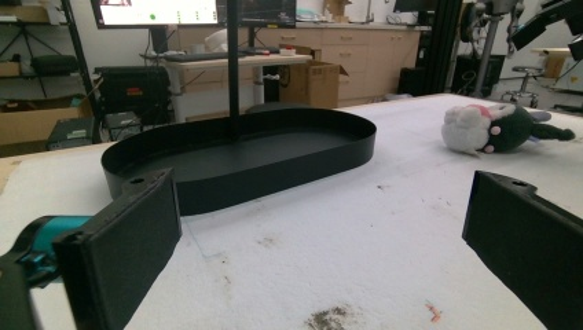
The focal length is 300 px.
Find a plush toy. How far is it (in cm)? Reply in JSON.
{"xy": [488, 129], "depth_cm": 35.0}
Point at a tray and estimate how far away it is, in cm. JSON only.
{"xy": [252, 156], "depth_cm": 34.7}
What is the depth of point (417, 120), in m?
0.493
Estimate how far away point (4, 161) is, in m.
0.378
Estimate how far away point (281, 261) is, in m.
0.190
